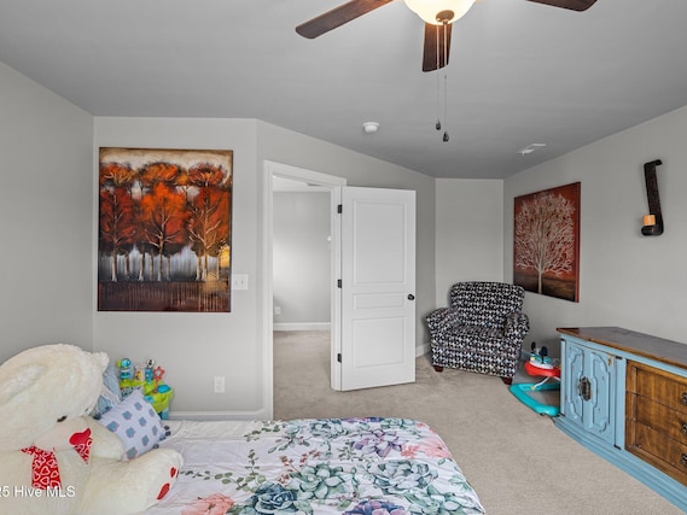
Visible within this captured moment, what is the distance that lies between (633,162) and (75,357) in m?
3.76

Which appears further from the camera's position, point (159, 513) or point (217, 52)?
point (217, 52)

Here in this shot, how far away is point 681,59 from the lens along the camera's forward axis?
5.95 feet

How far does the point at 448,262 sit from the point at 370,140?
2305 millimetres

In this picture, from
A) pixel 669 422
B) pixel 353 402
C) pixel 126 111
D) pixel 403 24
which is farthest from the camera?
pixel 353 402

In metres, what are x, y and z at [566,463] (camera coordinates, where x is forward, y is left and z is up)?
(2.24, -1.43, -1.32)

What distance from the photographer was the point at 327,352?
472cm

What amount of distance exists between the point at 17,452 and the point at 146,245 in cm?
191

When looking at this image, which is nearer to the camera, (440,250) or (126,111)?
(126,111)

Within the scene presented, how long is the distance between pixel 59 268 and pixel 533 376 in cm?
428

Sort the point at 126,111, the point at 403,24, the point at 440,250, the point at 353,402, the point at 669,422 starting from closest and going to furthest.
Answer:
the point at 403,24 → the point at 669,422 → the point at 126,111 → the point at 353,402 → the point at 440,250

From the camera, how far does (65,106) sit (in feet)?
7.97

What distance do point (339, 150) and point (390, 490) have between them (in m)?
2.91

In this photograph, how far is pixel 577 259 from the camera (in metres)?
3.44

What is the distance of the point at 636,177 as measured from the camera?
110 inches

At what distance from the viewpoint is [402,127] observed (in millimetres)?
2894

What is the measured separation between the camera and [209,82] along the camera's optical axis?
2.17 metres

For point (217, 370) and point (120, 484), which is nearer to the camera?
point (120, 484)

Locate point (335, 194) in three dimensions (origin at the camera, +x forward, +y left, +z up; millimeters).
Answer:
(3495, 79, 616)

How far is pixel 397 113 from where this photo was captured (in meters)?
2.62

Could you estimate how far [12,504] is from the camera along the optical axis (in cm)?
95

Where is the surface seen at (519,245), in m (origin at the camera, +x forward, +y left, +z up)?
(4.46, -2.23, 0.15)

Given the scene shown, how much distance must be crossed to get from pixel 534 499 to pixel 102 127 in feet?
12.3
